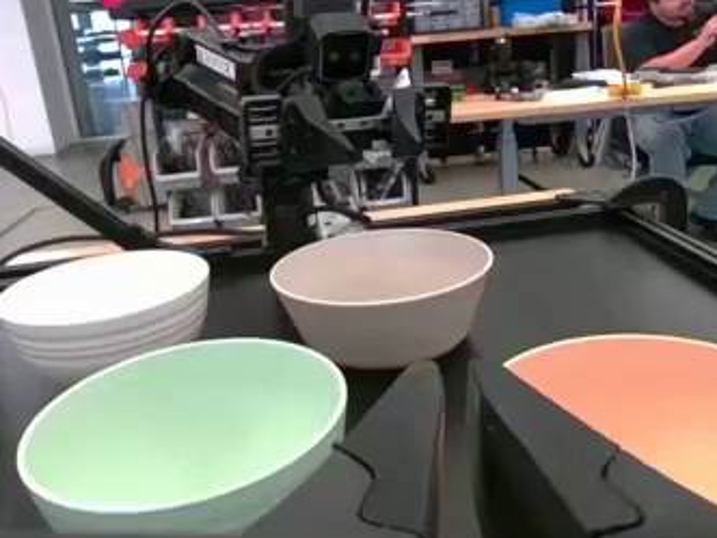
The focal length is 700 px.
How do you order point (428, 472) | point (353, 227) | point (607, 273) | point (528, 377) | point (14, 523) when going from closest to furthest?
point (428, 472)
point (528, 377)
point (14, 523)
point (607, 273)
point (353, 227)

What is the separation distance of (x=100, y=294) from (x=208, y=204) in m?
1.89

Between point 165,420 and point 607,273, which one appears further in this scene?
point 607,273

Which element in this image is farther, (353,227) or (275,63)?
(353,227)

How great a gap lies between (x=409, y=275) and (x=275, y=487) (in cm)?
33.5

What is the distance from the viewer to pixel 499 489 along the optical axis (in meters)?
0.08

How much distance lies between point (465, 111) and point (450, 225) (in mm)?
1711

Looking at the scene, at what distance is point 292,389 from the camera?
1.216 feet

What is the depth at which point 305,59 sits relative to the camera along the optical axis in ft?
1.98

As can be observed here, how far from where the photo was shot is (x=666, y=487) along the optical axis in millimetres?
65

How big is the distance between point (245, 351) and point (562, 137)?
166.91 inches

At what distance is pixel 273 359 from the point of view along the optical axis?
376mm

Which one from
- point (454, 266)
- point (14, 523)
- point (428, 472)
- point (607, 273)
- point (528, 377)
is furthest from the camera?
point (607, 273)

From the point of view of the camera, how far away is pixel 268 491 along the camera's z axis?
281mm

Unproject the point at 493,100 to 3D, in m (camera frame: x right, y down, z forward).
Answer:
(0.495, -0.617, 2.534)

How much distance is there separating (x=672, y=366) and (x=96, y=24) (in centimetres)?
523.7

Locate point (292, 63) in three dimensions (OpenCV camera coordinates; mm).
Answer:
(-57, -179, 610)

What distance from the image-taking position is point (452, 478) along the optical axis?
37.8 cm

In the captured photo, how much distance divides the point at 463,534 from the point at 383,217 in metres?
0.54

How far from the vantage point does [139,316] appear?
0.46m

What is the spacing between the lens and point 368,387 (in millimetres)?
477

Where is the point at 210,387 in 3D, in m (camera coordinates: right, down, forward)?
(-0.081, 0.065, 0.388)

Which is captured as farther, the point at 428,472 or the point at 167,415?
the point at 167,415
